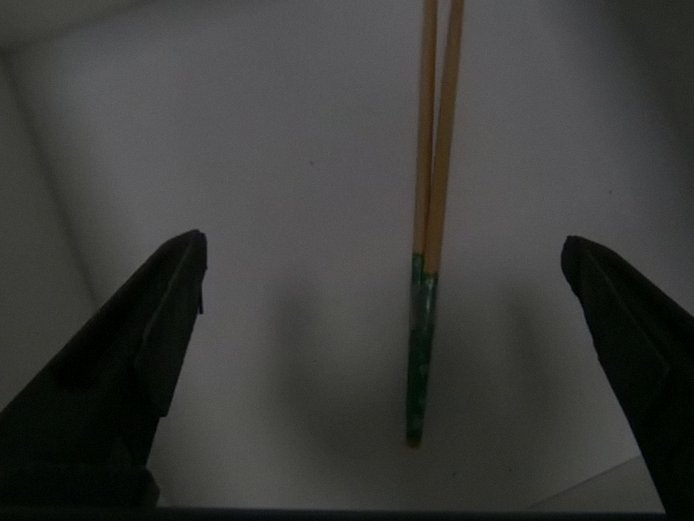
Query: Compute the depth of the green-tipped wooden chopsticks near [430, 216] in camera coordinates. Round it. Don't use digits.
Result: twenty-two centimetres
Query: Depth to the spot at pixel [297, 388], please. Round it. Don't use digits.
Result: twenty-one centimetres
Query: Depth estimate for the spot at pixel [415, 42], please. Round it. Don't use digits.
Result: twenty-three centimetres
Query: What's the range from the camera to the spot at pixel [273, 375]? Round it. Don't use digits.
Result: twenty-one centimetres
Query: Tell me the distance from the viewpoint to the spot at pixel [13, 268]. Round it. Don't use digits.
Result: seventeen centimetres
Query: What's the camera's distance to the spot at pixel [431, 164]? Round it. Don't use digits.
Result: twenty-two centimetres
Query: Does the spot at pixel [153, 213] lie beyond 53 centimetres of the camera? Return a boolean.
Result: false
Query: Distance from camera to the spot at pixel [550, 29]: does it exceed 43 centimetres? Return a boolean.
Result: false
